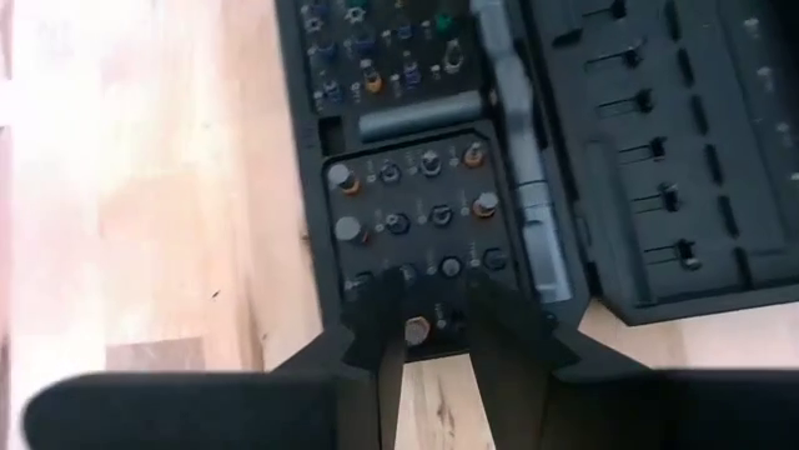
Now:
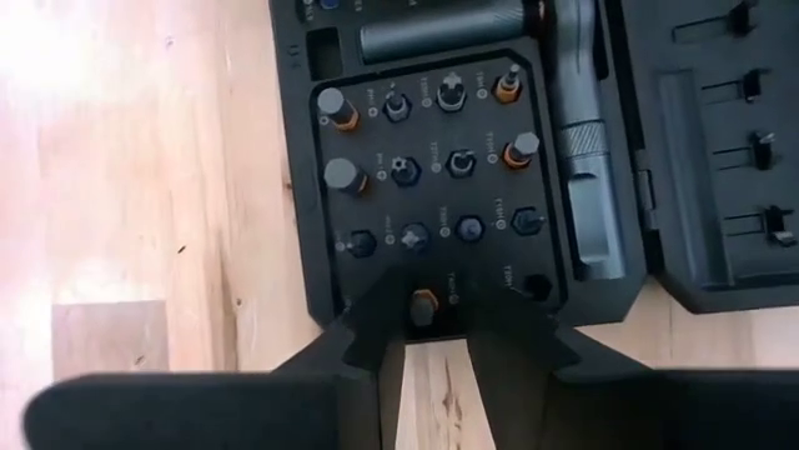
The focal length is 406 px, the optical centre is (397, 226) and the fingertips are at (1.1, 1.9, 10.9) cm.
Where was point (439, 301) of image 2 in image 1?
[430, 325]
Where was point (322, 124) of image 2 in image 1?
[331, 189]
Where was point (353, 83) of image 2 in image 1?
[356, 156]
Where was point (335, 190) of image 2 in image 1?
[343, 241]
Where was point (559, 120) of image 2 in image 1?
[514, 180]
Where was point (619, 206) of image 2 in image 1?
[564, 245]
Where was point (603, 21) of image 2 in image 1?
[541, 105]
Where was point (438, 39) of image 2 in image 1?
[419, 123]
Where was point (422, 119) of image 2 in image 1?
[410, 183]
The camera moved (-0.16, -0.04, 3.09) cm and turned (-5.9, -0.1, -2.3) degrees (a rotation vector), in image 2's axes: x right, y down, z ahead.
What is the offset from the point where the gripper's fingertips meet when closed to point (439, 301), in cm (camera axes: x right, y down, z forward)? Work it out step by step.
Match in image 1: (430, 325)
Lens distortion: small
Without the rotation = (430, 325) rotated by (5.9, 0.1, 2.3) degrees = (427, 283)
Disparity in y = 283 - 301 = -18 px
Pixels from centre = 283 - 226 = 57 px
Depth = (focal length * move down - pixels from centre * move ahead) / disparity = (406 * (-0.04) - 57 * 3.09) / (-18) = (-16.24 - 176.13) / (-18) = -192.37 / (-18) = 10.7 cm
Right of the camera = (x - centre x) * depth / focal length = (439 - 397) * 10.7 / 406 = 1.1 cm
Down from the camera = (y - centre y) * depth / focal length = (301 - 226) * 10.7 / 406 = 2.0 cm
Offset = (right, down, depth) - fingertips = (1.1, 2.0, 10.7) - (1.1, 1.9, 10.9) = (0.0, 0.1, -0.2) cm
Would the fingertips close on that exact spot? yes
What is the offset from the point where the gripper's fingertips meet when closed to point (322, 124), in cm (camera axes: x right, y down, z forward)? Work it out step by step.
Match in image 1: (331, 189)
Lens distortion: small
Without the rotation = (331, 189) rotated by (5.9, 0.1, 2.3) degrees = (333, 144)
Disparity in y = 144 - 124 = 20 px
Pixels from centre = 144 - 226 = -82 px
Depth = (focal length * move down - pixels from centre * move ahead) / disparity = (406 * (-0.04) - (-82) * 3.09) / 20 = (-16.24 - (-253.38)) / 20 = 237.14 / 20 = 11.9 cm
Right of the camera = (x - centre x) * depth / focal length = (322 - 397) * 11.9 / 406 = -2.2 cm
Down from the camera = (y - centre y) * depth / focal length = (124 - 226) * 11.9 / 406 = -3.0 cm
Offset = (right, down, depth) - fingertips = (-2.2, -3.0, 11.9) - (1.1, 1.9, 10.9) = (-3.3, -4.9, 1.0) cm
Would the fingertips close on that exact spot? no
